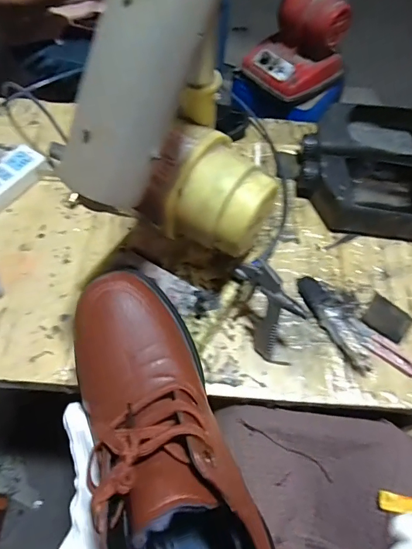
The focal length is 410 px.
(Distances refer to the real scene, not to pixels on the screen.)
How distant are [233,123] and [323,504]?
570 mm

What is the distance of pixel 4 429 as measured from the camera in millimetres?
889

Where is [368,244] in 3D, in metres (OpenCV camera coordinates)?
(0.245, -0.046, 0.615)

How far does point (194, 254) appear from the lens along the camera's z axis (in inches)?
20.70

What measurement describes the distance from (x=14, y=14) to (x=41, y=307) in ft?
2.408

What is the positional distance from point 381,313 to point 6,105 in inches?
28.13

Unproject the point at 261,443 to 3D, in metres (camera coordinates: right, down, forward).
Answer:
(0.064, 0.193, 0.472)

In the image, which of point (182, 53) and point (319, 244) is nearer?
point (182, 53)

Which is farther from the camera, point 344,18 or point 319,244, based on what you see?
point 344,18

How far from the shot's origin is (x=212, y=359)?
515 millimetres

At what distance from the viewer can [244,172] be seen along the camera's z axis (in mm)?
395

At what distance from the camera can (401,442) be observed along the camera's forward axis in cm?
47.5

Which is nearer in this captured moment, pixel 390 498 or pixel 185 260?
pixel 390 498

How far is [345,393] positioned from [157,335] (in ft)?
0.912

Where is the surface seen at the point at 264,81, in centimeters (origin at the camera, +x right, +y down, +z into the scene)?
(14.4, -48.0, 100.2)

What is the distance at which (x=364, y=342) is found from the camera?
1.742 ft

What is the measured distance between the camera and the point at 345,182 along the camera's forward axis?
23.30 inches

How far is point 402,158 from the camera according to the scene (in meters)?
0.628

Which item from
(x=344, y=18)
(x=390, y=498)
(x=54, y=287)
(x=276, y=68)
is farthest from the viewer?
(x=276, y=68)

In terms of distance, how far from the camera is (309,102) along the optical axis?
1018 mm

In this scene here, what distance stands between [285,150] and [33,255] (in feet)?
1.443

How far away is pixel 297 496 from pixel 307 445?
5.4 cm

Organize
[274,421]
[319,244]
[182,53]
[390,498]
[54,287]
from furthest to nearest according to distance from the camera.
[319,244] → [54,287] → [274,421] → [390,498] → [182,53]
